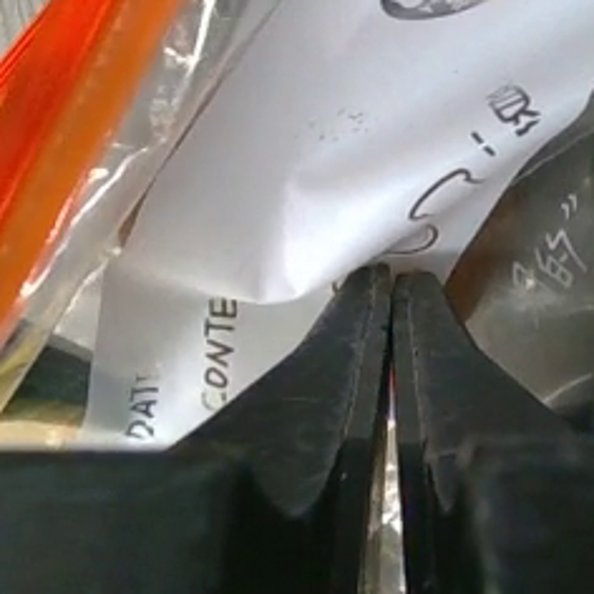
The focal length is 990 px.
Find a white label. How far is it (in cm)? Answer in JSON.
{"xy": [444, 44], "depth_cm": 13.4}
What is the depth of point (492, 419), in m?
0.087
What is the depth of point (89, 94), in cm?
10.2
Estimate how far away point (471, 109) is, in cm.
13.3
